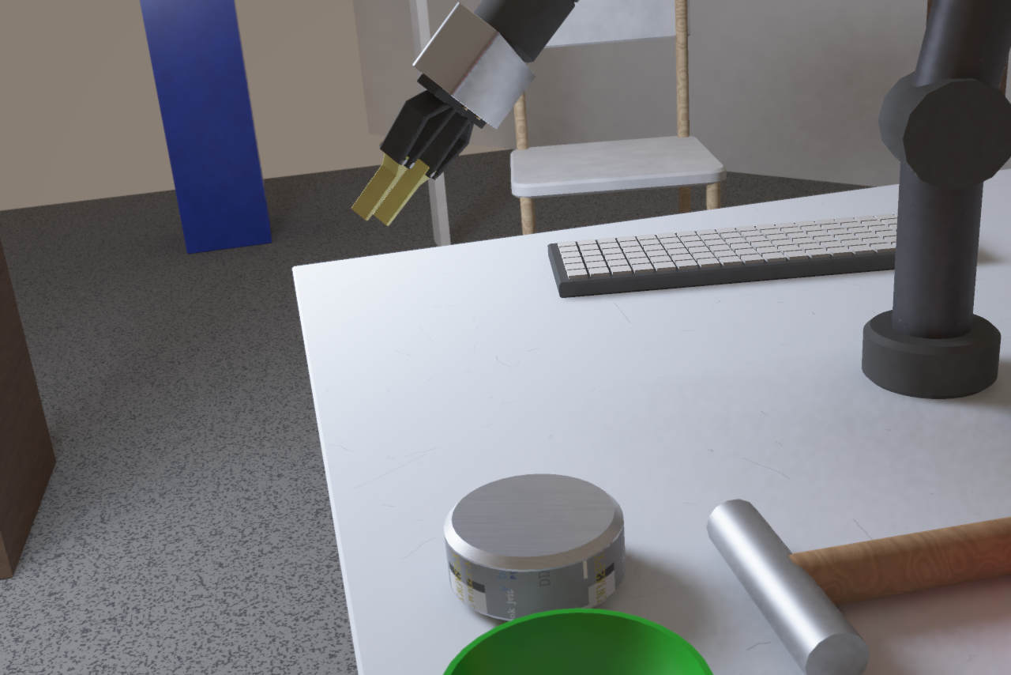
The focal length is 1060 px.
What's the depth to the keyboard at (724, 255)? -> 36.5 inches
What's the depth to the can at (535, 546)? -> 18.5 inches
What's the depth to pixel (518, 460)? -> 24.7 inches
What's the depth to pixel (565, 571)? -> 18.2 inches
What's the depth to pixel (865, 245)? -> 36.3 inches
